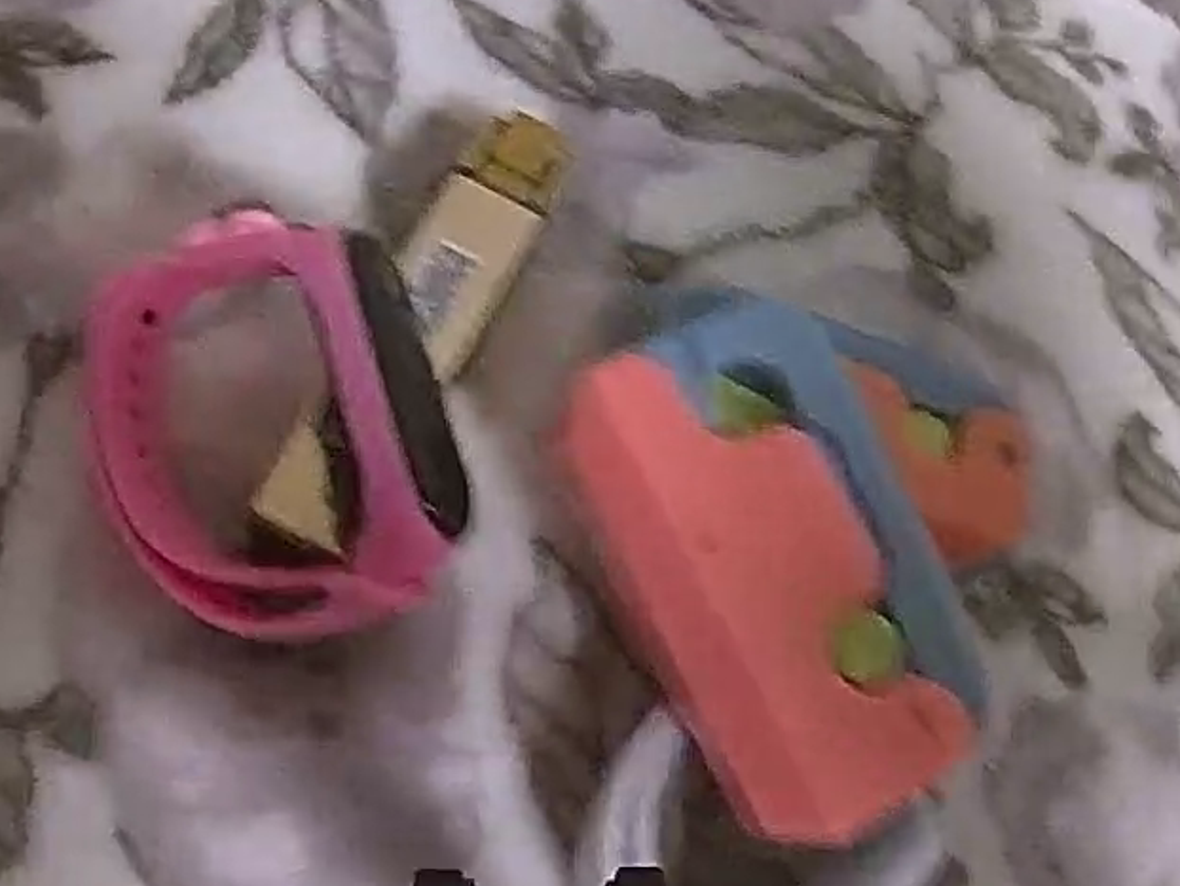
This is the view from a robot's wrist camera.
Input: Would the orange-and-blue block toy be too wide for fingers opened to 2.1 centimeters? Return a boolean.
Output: True
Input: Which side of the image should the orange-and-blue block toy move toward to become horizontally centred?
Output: Left
